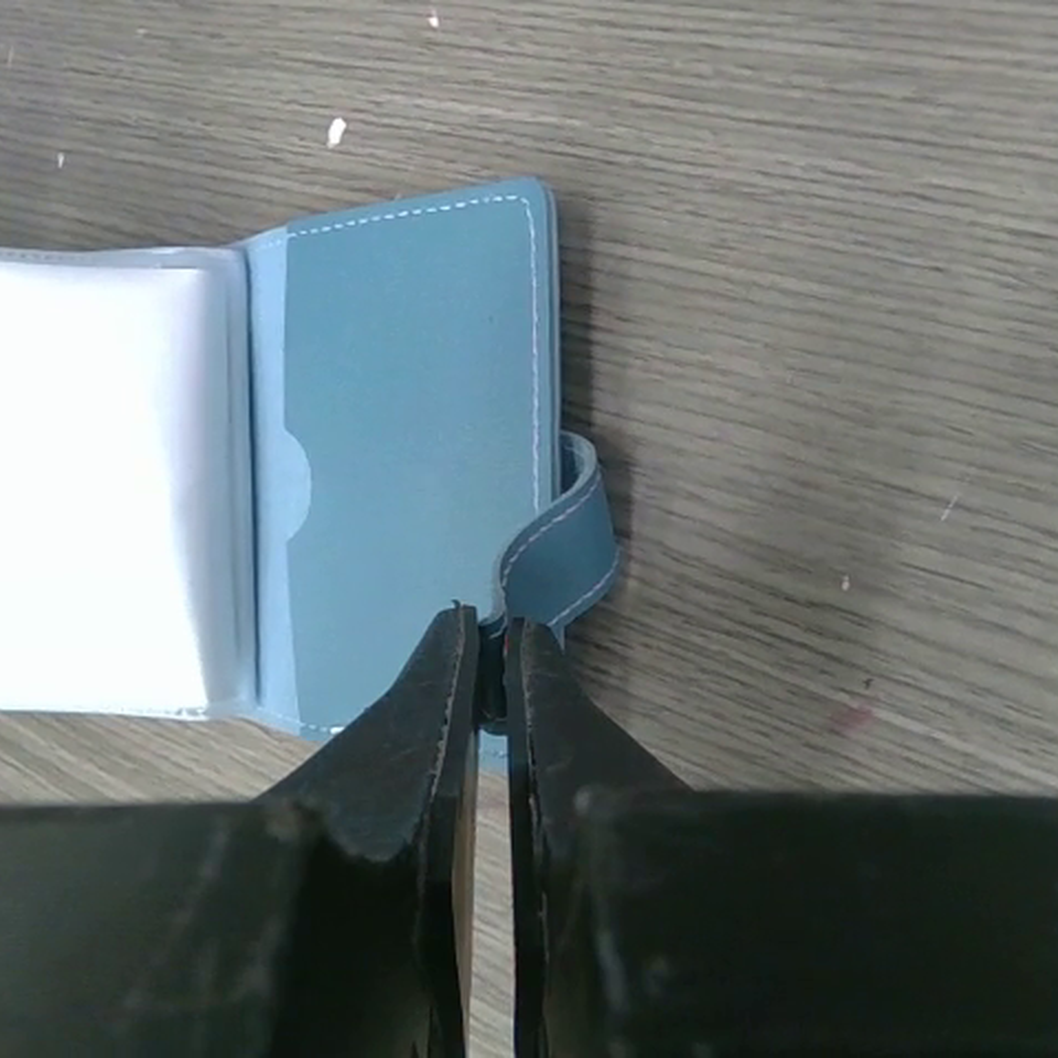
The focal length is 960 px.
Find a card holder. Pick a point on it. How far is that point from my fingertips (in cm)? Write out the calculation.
Where the fingertips would meet: at (490, 641), depth: about 14.9 cm
Card holder: at (391, 486), depth: about 18.0 cm
Ahead = object depth - fingertip depth = 18.0 - 14.9 = 3.1 cm
Right of the fingertips: about -1.9 cm
Down from the fingertips: about -2.6 cm
Distance = sqrt(ahead^2 + right^2 + down^2) = sqrt(3.1^2 + (-1.9)^2 + (-2.6)^2) = 4.5 cm
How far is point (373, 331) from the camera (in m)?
0.179
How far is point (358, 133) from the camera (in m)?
0.193
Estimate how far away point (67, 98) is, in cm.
22.7
